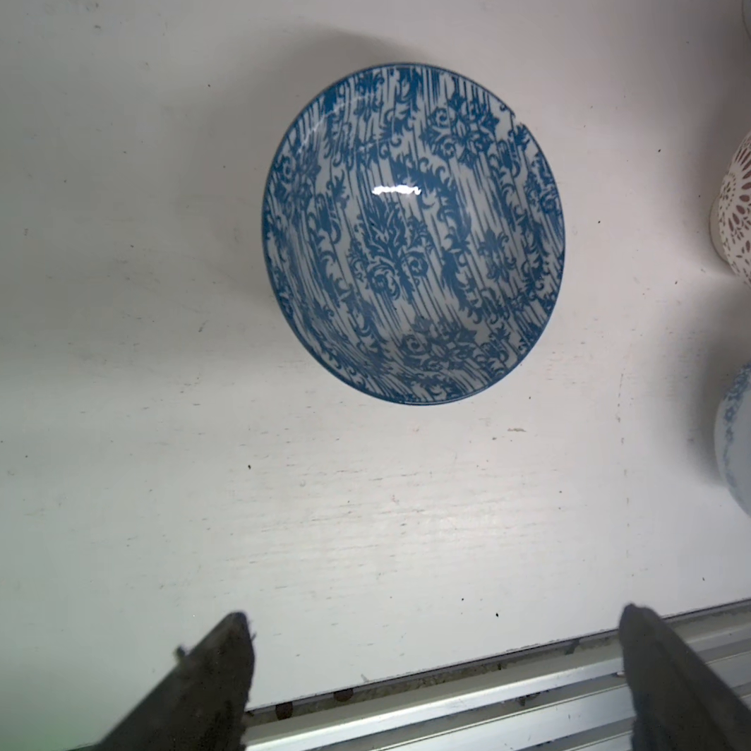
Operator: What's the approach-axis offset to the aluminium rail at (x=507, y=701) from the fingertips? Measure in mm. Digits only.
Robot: 96
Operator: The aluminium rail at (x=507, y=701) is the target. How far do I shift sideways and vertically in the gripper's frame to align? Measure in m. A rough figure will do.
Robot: right by 0.04, down by 0.19
